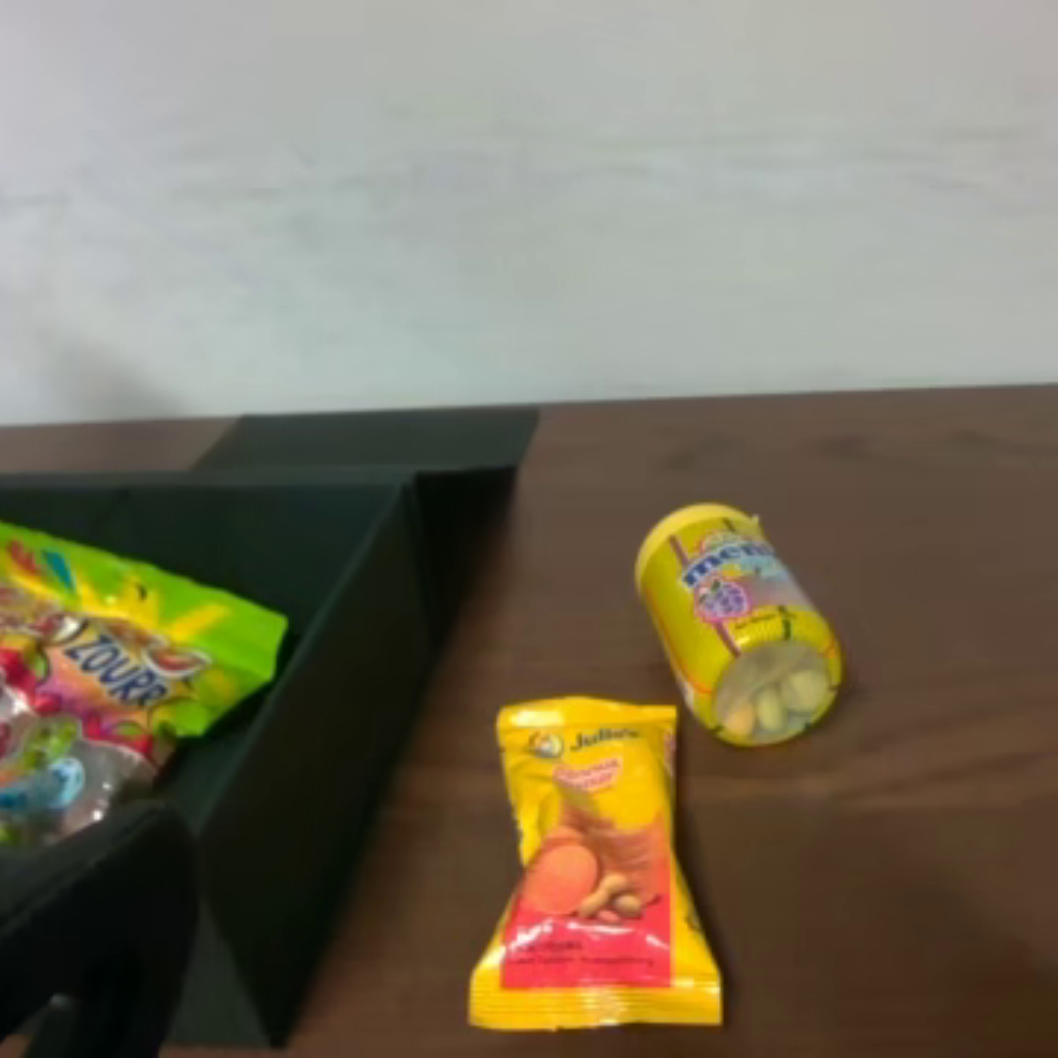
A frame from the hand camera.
Q1. open gripper how much for the yellow canister at (747, 636)? Answer in a sentence.
A1. The estimated width of the yellow canister at (747, 636) is 2.0 inches.

Q2. Which is the closer of the two, the yellow canister at (747, 636) or the yellow peanut-butter packet at (598, 959)? Answer in a sentence.
A2. Between the yellow canister at (747, 636) and the yellow peanut-butter packet at (598, 959), the lens is nearest to the yellow peanut-butter packet.

Q3. Looking at this picture, how long is the yellow canister at (747, 636)? Answer in a sentence.
A3. Judging from the image, the yellow canister at (747, 636) is about 3.7 inches long.

